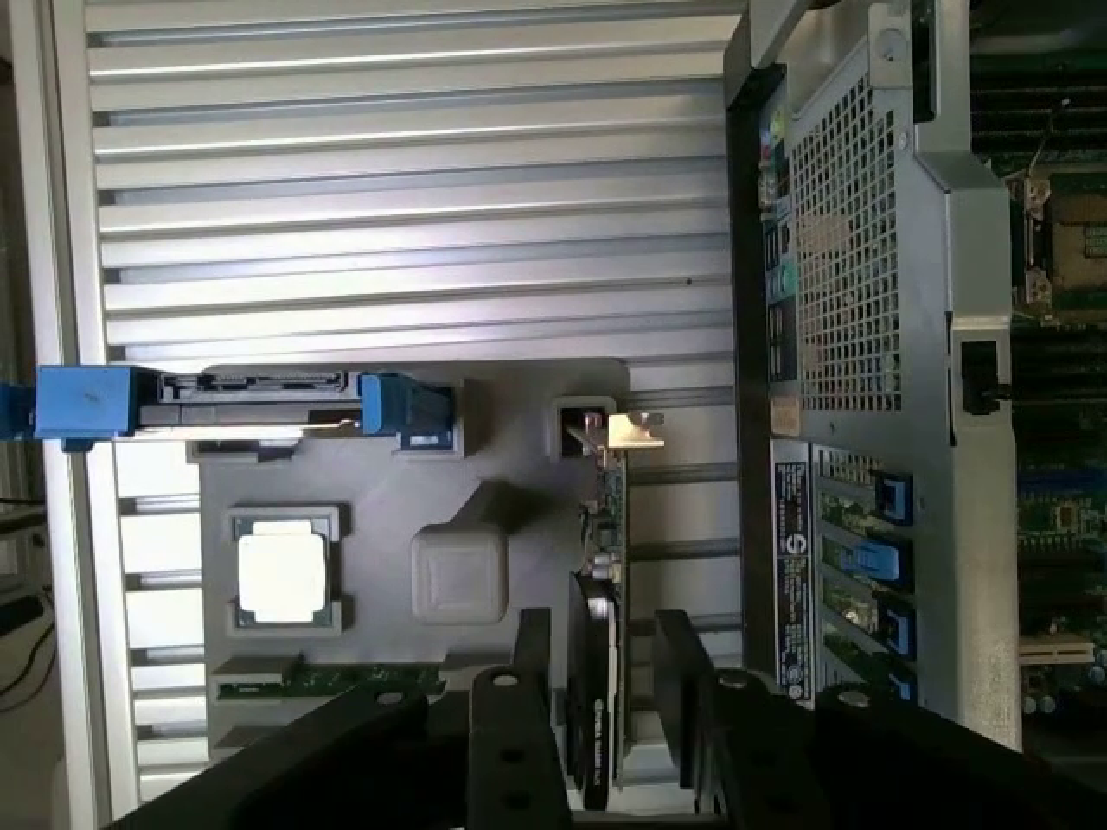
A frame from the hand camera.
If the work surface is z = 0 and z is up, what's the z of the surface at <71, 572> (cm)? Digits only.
0.0
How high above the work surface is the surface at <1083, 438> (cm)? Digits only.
2.2
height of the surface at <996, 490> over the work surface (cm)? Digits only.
17.1
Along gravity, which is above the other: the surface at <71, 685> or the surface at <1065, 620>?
surface at <1065, 620>
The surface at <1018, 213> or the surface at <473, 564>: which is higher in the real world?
surface at <473, 564>
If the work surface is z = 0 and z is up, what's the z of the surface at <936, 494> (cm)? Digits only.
16.3
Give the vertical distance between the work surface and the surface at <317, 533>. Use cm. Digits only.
2.1
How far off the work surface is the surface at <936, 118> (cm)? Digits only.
15.5
